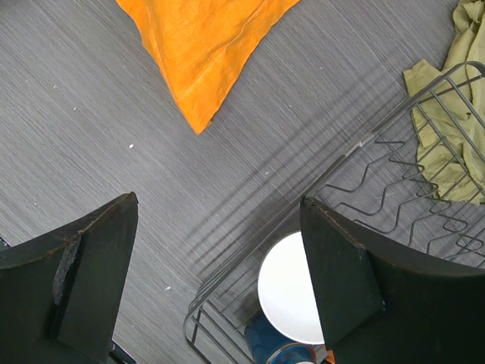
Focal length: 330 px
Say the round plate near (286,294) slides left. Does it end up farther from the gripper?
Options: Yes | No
No
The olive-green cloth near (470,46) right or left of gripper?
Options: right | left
right
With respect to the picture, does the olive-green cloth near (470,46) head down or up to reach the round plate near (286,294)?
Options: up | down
down
